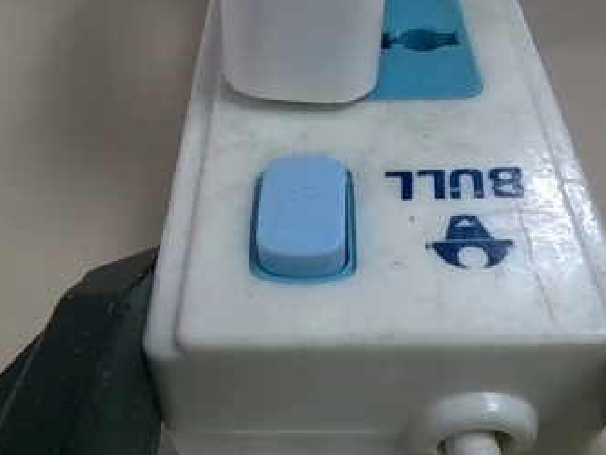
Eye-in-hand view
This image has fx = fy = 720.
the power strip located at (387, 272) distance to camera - 8.5 centimetres.
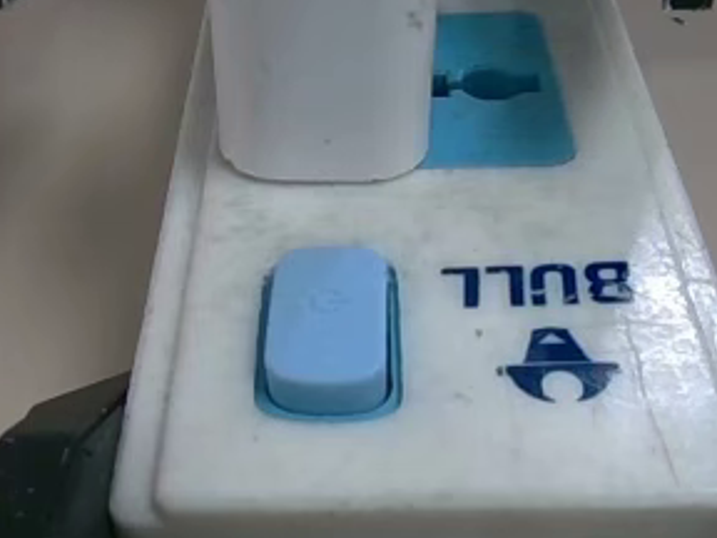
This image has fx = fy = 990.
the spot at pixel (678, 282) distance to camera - 9.7 centimetres.
